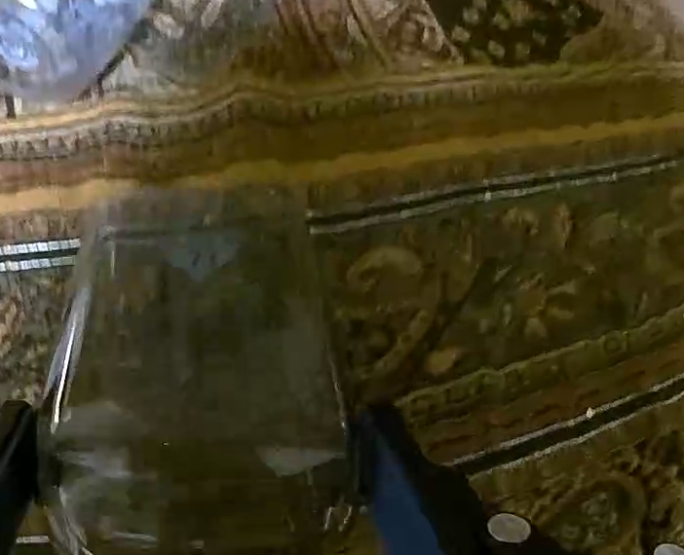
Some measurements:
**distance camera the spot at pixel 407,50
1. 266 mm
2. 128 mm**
1

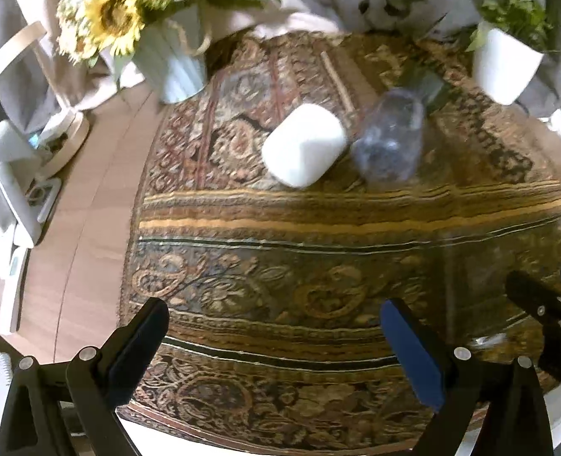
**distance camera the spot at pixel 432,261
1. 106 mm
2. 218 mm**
2

